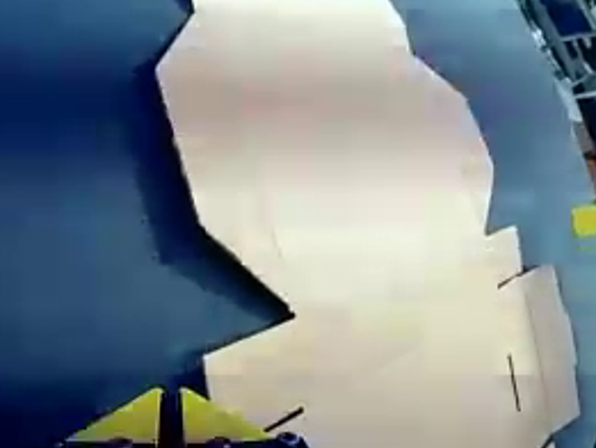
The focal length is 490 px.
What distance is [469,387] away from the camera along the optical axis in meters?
0.261

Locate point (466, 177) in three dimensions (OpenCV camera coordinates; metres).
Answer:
(0.118, -0.031, 0.320)

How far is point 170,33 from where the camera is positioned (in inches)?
7.39

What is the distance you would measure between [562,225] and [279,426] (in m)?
0.426

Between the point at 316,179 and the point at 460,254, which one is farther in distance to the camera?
the point at 460,254

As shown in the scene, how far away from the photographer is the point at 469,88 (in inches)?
15.02

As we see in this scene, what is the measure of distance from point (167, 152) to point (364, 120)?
122 mm

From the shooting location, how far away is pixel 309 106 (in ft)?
0.745

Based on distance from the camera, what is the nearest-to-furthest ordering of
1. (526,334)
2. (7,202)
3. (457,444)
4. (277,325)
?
(7,202) → (277,325) → (457,444) → (526,334)

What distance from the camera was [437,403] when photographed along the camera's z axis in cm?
23.7

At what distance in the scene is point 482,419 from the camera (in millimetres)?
266

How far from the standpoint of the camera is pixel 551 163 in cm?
50.1

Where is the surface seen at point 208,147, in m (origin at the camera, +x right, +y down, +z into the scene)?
(-0.033, -0.029, 0.177)

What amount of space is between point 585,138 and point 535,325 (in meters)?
4.051

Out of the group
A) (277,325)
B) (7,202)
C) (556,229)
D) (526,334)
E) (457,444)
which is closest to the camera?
(7,202)

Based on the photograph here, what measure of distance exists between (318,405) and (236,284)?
0.197 ft

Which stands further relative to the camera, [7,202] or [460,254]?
[460,254]

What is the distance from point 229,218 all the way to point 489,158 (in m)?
0.258

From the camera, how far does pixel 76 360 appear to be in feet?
0.421

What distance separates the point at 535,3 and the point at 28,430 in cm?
188.8

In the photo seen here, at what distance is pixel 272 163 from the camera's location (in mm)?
199

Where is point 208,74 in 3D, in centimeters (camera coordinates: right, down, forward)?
(-3.5, -6.2, 19.0)

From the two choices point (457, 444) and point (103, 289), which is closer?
point (103, 289)
